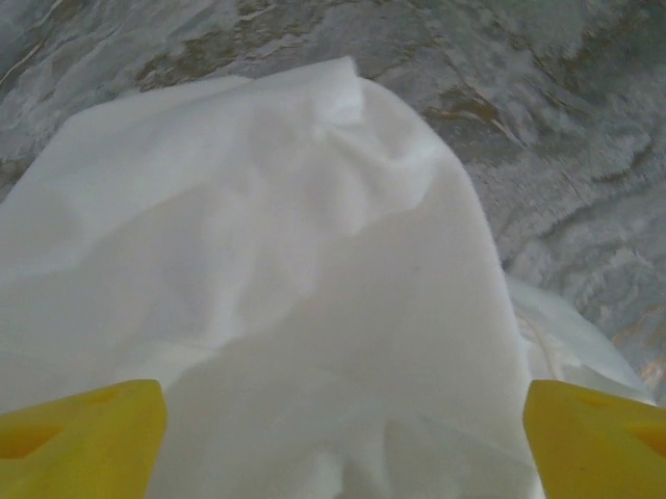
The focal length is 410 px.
The approach-axis offset between the TCP and the white cloth at <313, 291> is 6.3 centimeters.
The left-right offset of the white cloth at <313, 291> with respect to the end effector is 1.1 centimeters to the left.
